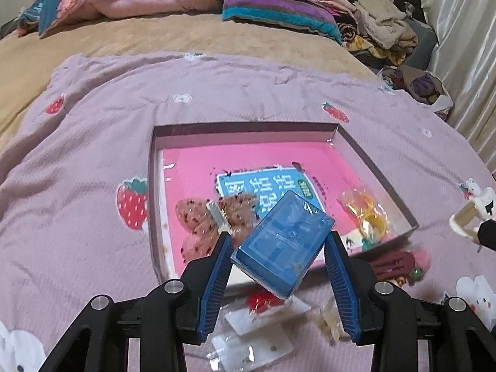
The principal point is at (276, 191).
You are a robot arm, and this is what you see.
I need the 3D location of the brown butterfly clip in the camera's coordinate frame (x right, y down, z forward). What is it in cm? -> [-7.4, 3.9, 24.3]
